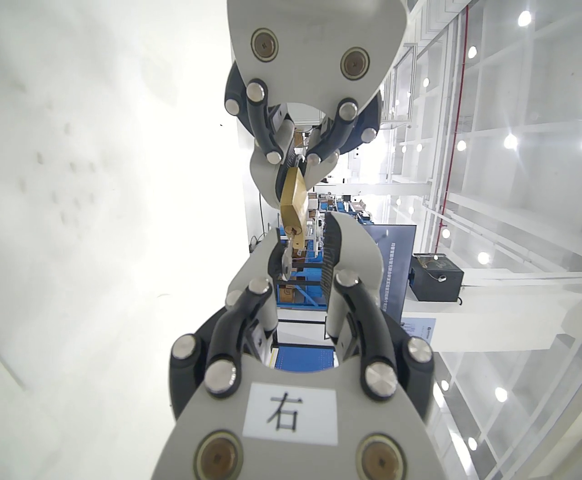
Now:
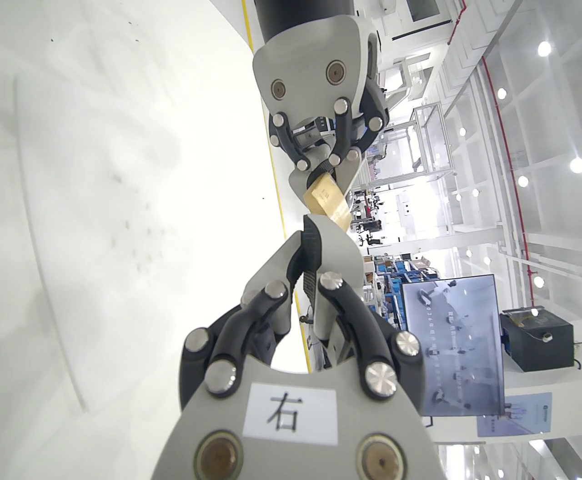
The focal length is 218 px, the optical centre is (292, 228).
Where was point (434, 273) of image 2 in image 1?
[368, 216]
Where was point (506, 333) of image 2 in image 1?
[413, 271]
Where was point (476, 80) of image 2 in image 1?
[453, 30]
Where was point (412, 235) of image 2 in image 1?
[356, 178]
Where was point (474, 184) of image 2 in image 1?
[421, 139]
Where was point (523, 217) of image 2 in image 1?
[450, 178]
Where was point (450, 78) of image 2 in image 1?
[431, 19]
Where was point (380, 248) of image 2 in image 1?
[325, 187]
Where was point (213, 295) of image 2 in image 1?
[163, 243]
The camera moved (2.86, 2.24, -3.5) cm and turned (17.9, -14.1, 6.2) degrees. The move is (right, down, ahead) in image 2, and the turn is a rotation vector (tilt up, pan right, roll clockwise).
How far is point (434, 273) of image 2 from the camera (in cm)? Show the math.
In image 1: (368, 216)
Lens distortion: small
Without the rotation = (368, 216) rotated by (-17.9, 14.1, -6.2) degrees = (441, 276)
Shift in x = 441 − 434 = 7 px, too small to triangulate
Depth by eye ≈ 388.4 cm
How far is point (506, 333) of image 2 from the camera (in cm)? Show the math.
In image 1: (413, 271)
Lens distortion: too large to triangulate
Depth by eye ≈ 215.2 cm
